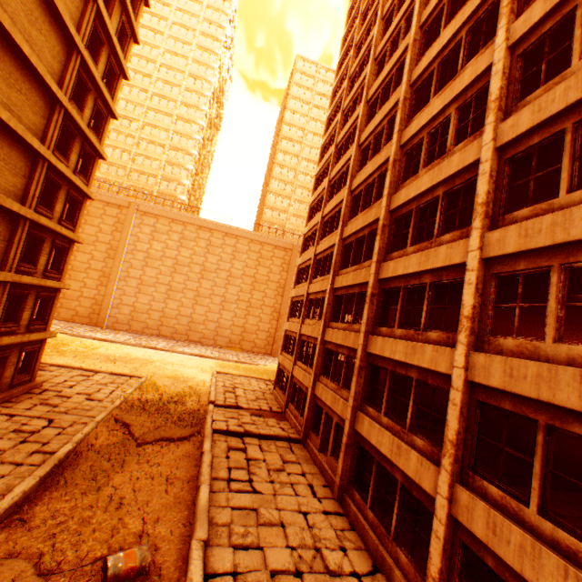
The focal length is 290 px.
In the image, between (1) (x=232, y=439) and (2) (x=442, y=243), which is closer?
(2) (x=442, y=243)

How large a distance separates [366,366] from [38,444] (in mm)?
13703

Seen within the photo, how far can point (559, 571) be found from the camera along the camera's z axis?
4570 mm

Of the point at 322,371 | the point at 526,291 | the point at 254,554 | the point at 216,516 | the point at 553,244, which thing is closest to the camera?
the point at 553,244

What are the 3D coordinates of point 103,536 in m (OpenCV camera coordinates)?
(-5.06, 6.63, 7.85)

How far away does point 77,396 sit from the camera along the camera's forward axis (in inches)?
692

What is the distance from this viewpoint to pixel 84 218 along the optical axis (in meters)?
41.0

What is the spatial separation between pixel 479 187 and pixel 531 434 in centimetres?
937

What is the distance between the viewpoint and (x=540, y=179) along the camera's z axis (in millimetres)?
8906

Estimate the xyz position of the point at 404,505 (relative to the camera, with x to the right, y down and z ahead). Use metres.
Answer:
(4.31, 8.15, 11.08)

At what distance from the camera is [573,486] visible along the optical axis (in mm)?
8023

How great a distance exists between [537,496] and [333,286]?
12.5m

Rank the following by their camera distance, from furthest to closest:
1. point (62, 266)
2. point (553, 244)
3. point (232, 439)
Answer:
point (62, 266) > point (232, 439) > point (553, 244)

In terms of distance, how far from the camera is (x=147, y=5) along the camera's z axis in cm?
2112

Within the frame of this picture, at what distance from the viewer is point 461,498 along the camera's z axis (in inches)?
253

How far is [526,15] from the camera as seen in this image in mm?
7609

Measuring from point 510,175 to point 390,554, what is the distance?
11760 millimetres

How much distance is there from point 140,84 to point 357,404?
66202mm

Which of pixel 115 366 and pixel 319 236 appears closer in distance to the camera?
pixel 319 236

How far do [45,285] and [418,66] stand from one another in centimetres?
2182

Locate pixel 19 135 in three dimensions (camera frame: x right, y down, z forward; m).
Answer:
(-11.45, -6.58, 12.27)

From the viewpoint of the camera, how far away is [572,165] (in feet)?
19.3

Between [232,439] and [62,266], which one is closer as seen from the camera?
[232,439]
